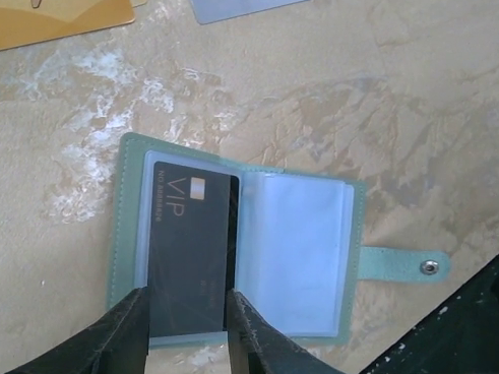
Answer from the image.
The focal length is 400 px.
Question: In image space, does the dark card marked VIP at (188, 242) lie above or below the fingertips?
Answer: Above.

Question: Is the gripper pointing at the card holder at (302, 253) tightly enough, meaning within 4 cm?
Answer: No.

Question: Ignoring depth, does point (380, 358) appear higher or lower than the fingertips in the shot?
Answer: Lower.

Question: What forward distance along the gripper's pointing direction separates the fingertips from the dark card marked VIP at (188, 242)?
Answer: 1.9 in.

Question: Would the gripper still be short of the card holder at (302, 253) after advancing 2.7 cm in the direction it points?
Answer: Yes.

